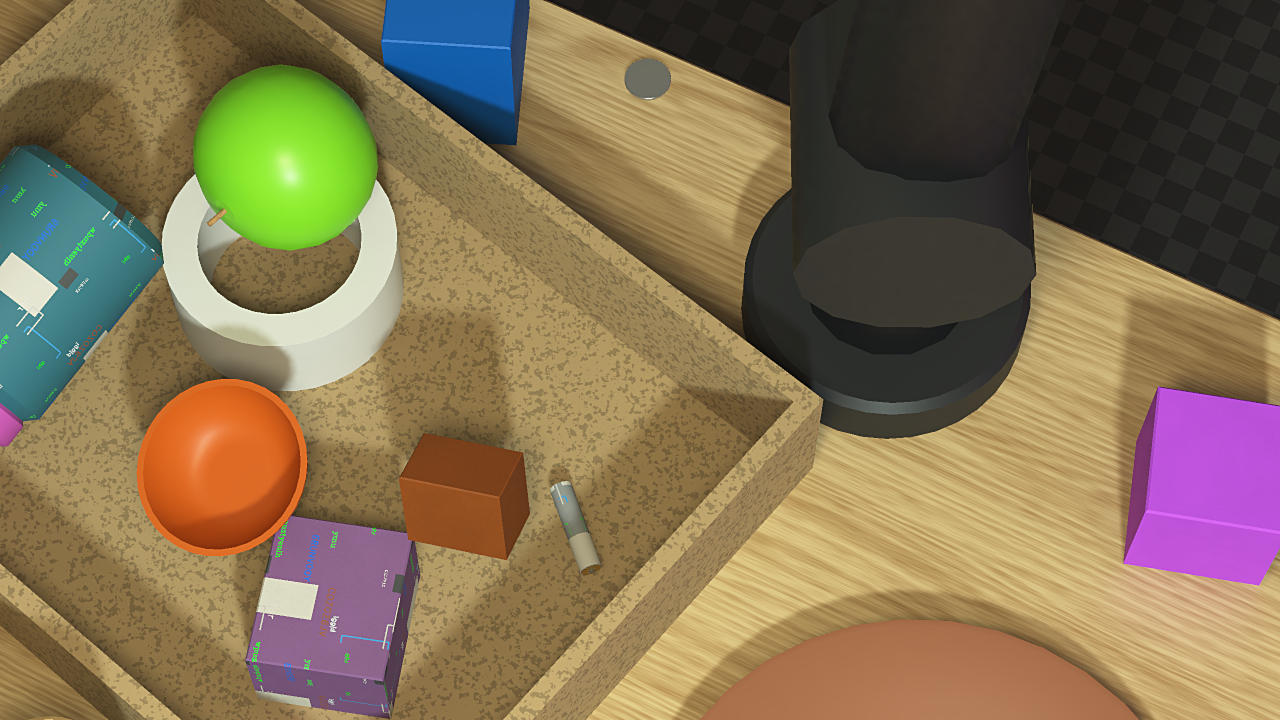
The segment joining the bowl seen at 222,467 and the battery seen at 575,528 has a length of 0.5 feet.
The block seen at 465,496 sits 4.1 feet from the camera.
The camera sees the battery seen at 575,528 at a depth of 4.3 feet.
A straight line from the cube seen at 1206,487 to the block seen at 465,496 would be 1.1 feet long.
